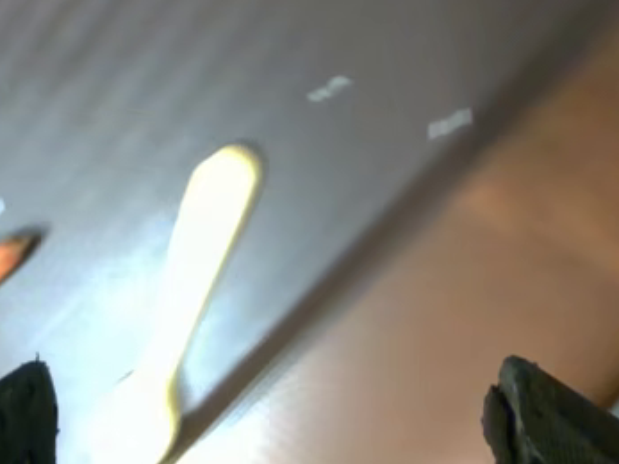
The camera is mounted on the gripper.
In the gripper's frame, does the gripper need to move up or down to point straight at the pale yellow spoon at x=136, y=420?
down
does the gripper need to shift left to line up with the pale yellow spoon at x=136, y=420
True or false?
true
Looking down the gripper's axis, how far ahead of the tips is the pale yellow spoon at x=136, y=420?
131 millimeters
